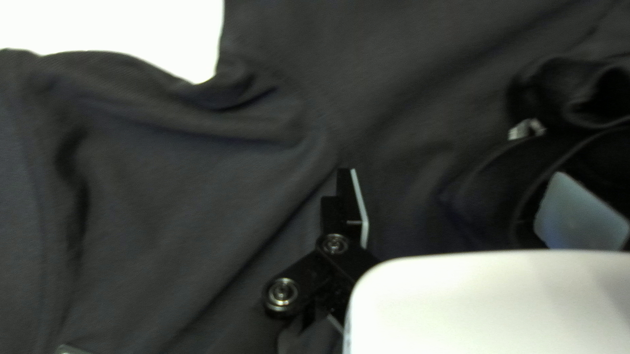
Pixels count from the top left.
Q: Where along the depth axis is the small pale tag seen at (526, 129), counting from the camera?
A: 17.7 cm
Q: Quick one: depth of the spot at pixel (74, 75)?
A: 13.3 cm
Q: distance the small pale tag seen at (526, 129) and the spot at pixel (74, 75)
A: 20.6 cm
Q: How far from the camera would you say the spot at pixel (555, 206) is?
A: 13.9 cm
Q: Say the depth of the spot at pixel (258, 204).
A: 16.3 cm
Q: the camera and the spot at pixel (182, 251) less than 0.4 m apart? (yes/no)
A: Yes
